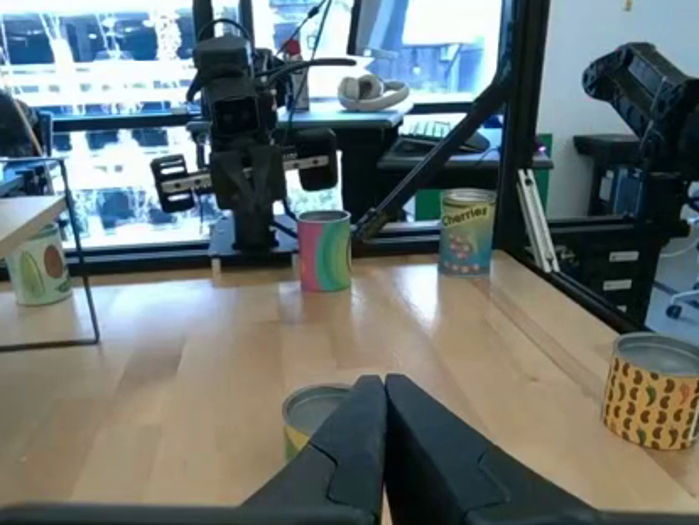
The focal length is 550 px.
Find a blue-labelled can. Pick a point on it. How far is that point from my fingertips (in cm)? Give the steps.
Where the fingertips would meet: at (378, 398), depth ~ 11.0 cm
Blue-labelled can: at (466, 232), depth ~ 66.9 cm
Forward = object depth - fingertip depth = 66.9 - 11.0 = 55.9 cm
Right of the fingertips ~ 16.1 cm
Down from the fingertips ~ -10.6 cm
Distance = sqrt(forward**2 + right**2 + down**2) = sqrt(55.9**2 + 16.1**2 + (-10.6)**2) = 59.1 cm
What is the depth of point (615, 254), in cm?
80.6
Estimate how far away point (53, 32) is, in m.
2.85
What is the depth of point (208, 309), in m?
0.62
